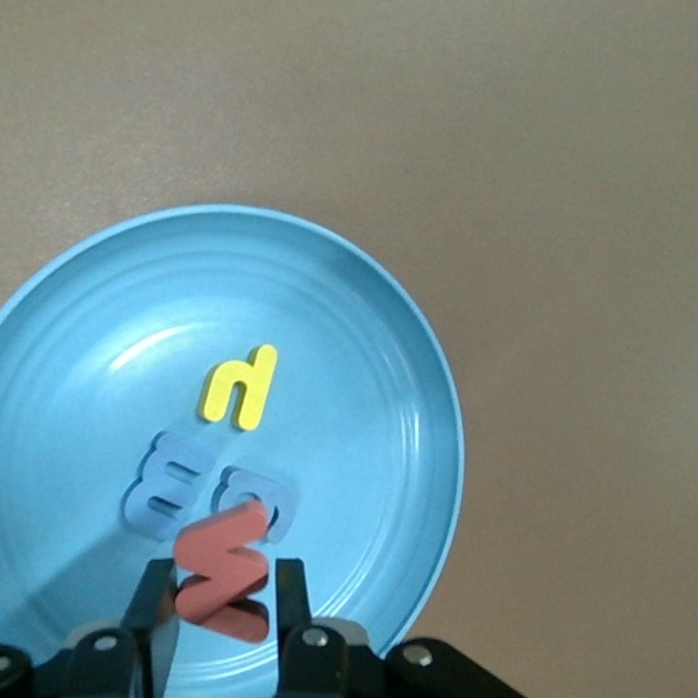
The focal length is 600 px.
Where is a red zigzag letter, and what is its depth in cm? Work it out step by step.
Position in the image: (229, 572)
Endpoints: (221, 512), (221, 632)
Size in the image = 632 - 512 = 120 px
True size: about 3.1 cm
Distance from the camera = focal length * true size / size in the image = 600 * 3.1 / 120 = 15.5 cm
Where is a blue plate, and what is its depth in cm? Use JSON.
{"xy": [97, 357], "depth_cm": 21.3}
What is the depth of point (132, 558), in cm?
22.1
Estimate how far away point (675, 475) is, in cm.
33.4
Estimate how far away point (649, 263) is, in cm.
31.7
